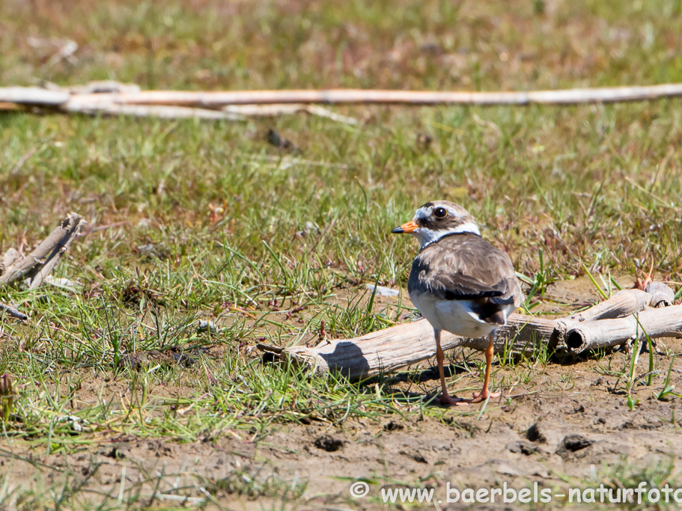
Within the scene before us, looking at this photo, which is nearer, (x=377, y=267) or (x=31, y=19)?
(x=377, y=267)

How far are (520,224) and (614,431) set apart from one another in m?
5.37

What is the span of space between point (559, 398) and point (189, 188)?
637cm

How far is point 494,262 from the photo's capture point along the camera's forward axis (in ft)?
27.2

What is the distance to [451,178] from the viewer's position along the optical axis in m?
14.4

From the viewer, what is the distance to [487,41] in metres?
22.3

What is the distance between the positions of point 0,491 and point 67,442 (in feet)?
2.76

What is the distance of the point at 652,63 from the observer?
1997 cm

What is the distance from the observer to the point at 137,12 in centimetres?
2412

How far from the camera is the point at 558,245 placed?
39.3 feet

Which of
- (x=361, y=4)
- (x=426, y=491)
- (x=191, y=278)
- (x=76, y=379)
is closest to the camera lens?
(x=426, y=491)

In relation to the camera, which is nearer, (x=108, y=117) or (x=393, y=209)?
(x=393, y=209)

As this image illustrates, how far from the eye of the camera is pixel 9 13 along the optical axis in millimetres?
24658

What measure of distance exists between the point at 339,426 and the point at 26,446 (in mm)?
1570

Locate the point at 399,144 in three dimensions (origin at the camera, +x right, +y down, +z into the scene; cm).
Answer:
(60, -114, 1574)

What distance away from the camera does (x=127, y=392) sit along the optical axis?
27.8 feet

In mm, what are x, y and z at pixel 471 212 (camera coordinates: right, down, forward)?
(1110, -370, 13051)

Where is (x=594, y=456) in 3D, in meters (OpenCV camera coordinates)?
(1.17, 0.93, 7.05)

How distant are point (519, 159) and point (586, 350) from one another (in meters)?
5.96

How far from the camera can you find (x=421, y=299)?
819 centimetres

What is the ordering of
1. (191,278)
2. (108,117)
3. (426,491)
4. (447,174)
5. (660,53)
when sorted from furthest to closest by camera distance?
1. (660,53)
2. (108,117)
3. (447,174)
4. (191,278)
5. (426,491)

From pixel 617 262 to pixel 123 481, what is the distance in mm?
5818

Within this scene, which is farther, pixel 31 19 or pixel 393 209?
pixel 31 19
